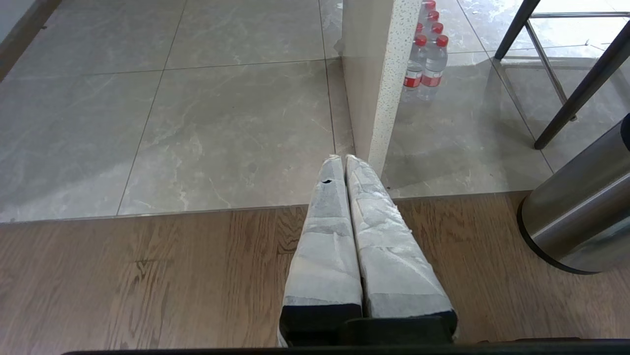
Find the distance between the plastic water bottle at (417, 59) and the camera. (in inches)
37.5 inches
